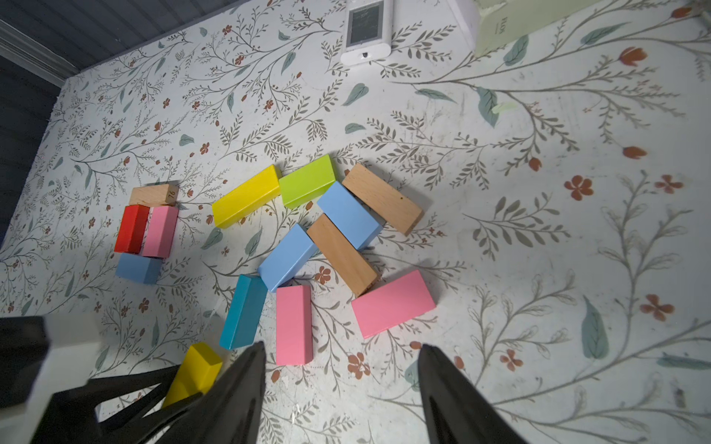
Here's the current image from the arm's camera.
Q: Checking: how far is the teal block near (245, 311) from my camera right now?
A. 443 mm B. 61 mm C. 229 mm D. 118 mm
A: C
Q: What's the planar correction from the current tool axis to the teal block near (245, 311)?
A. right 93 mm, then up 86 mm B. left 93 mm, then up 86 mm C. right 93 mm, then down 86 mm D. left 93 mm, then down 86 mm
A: D
